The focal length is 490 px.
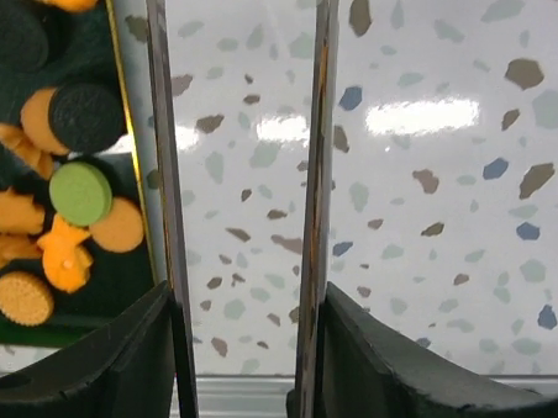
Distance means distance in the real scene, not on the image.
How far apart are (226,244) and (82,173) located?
110 millimetres

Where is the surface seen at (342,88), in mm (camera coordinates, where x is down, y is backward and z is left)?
(-72, -295, -38)

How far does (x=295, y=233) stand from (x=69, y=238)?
16.2cm

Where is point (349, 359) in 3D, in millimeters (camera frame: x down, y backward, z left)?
(31, -99, -14)

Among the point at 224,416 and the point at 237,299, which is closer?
the point at 237,299

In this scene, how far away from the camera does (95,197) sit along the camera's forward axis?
32.0 cm

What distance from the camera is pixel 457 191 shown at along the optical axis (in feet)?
1.036

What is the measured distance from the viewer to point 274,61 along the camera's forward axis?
291 millimetres

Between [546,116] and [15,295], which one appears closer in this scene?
[546,116]

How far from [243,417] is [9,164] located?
0.926ft

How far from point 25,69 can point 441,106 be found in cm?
25.0

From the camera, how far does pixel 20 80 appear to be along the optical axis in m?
0.306

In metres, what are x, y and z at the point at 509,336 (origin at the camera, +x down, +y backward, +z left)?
(0.093, -0.359, -0.169)

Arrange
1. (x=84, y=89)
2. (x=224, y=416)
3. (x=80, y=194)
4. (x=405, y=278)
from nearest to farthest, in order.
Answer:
(x=84, y=89)
(x=80, y=194)
(x=405, y=278)
(x=224, y=416)

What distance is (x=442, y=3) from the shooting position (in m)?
0.271

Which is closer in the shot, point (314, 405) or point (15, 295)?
point (314, 405)

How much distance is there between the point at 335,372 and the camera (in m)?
0.114

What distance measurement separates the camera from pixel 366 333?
0.099 meters

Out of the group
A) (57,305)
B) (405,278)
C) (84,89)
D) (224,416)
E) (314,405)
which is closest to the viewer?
(314,405)

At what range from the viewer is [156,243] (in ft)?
1.136

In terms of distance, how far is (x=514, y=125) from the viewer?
295mm

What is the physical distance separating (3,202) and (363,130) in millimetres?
246

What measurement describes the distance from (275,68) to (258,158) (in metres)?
0.058
